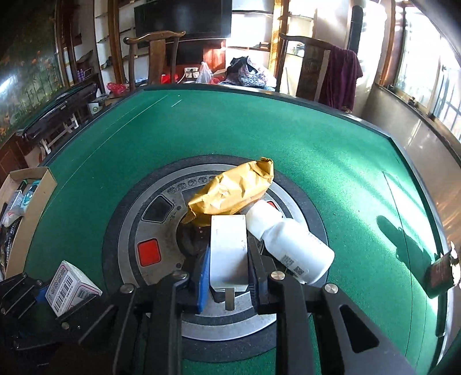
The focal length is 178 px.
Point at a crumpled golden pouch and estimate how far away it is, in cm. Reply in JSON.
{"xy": [233, 190], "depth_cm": 12.4}
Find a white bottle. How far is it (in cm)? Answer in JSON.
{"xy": [288, 245], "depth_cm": 12.1}
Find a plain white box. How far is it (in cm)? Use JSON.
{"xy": [227, 242], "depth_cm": 10.6}
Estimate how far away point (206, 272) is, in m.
0.09
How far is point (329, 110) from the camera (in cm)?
38.1
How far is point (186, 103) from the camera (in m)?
0.37
